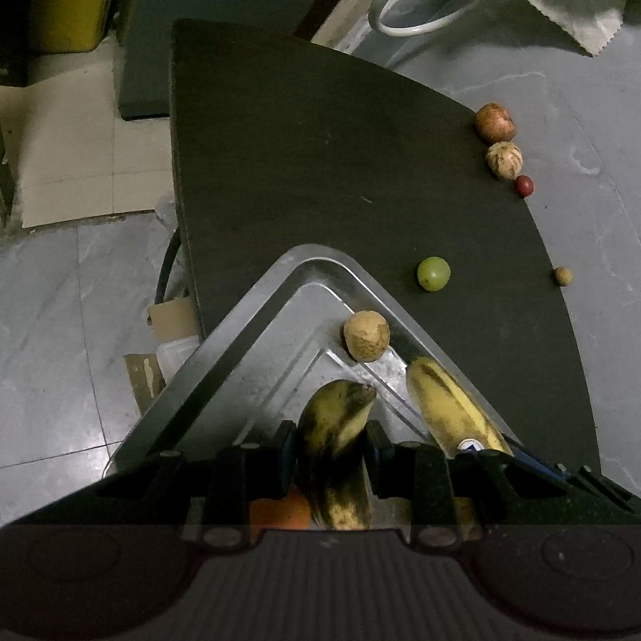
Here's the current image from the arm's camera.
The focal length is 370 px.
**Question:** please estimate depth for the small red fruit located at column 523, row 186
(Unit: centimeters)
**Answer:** ~44.7 centimeters

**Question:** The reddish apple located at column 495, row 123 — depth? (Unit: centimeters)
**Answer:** ~41.3 centimeters

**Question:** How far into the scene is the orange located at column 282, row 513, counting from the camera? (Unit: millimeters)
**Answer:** ~147 millimeters

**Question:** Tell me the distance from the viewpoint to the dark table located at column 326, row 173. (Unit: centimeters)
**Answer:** ~25.8 centimeters

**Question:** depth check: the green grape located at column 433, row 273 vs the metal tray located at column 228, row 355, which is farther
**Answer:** The green grape

